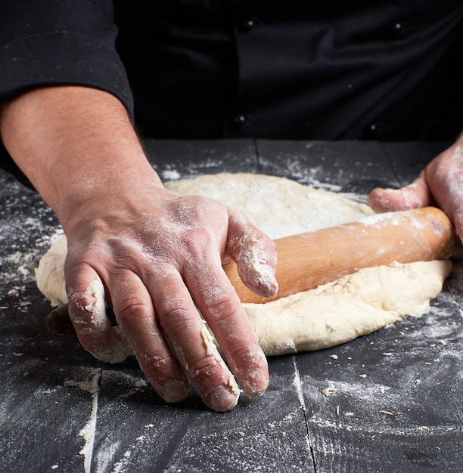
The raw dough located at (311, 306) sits 75.5 cm from the camera.
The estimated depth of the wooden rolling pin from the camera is 79.3 cm.
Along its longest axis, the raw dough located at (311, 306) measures 33.2 cm.
